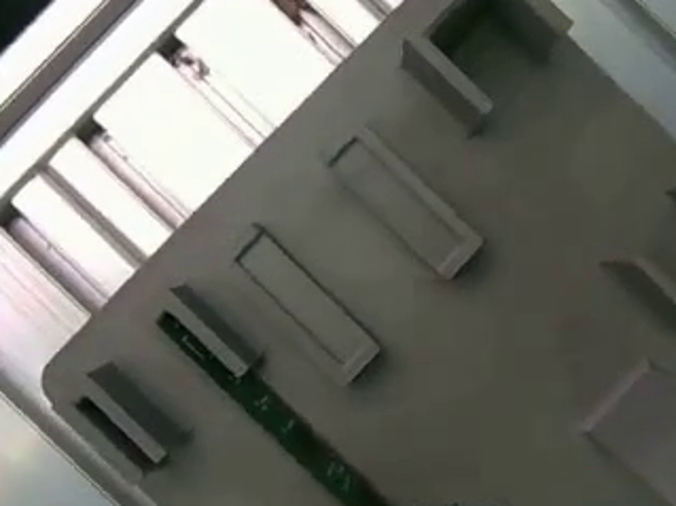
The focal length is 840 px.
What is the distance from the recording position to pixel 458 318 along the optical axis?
0.28 m

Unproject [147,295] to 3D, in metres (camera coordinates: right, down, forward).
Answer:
(-0.062, 0.014, 0.284)

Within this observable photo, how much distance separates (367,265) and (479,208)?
0.04 metres

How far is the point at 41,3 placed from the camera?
1.12 meters

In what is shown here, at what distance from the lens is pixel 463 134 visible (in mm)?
277

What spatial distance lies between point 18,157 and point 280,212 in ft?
0.31

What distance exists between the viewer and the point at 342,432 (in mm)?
282

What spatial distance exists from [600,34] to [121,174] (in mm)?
172

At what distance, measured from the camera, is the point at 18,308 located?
29.6cm

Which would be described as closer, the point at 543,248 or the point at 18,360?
the point at 543,248

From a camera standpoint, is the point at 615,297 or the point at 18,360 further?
the point at 18,360

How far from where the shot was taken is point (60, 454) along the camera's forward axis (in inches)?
11.61

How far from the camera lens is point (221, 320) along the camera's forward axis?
0.28m

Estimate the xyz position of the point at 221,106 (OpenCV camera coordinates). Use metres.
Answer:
(-0.040, -0.050, 0.292)

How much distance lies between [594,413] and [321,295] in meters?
0.10

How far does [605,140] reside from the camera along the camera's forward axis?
0.27 meters

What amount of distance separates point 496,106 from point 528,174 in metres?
0.03

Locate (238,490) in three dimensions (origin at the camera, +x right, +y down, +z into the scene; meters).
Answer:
(-0.032, 0.078, 0.284)

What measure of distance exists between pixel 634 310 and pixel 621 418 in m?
0.04

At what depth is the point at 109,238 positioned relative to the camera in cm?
29.4
